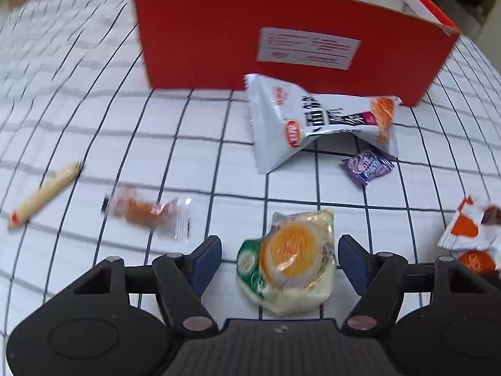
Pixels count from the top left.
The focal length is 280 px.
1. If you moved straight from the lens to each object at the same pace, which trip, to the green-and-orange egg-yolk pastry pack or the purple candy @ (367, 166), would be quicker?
the green-and-orange egg-yolk pastry pack
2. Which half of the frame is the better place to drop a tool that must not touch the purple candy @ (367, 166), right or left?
left
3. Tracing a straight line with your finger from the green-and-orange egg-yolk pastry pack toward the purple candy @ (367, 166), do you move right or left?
right
